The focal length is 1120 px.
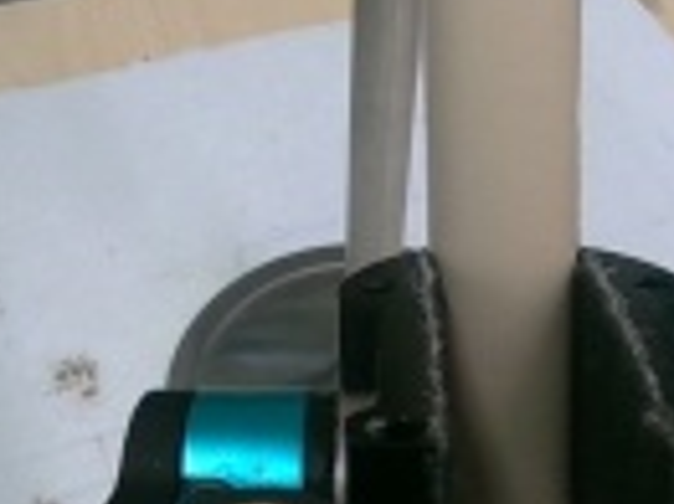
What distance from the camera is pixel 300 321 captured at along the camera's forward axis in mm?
445

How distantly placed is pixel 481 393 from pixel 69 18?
55.0 centimetres

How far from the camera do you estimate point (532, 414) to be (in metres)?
0.103

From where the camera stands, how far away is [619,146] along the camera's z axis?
0.528 metres

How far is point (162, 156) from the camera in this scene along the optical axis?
0.517 metres

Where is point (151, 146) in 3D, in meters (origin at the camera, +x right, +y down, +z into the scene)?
(-0.084, -0.048, 0.521)

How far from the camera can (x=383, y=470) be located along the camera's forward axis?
0.076m

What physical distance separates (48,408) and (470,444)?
33.9 centimetres

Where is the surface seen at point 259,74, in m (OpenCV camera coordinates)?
(-0.037, -0.087, 0.560)

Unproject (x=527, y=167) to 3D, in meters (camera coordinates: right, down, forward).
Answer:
(0.017, -0.007, 0.096)

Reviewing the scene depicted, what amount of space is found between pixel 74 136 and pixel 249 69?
0.307 ft

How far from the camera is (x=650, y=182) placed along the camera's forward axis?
20.14 inches

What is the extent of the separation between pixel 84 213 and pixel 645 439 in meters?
0.434

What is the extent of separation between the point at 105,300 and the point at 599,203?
0.724 ft

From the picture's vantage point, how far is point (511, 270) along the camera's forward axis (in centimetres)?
9.8

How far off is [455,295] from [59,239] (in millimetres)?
399

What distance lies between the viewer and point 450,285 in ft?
0.338

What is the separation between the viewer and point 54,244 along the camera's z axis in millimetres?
478
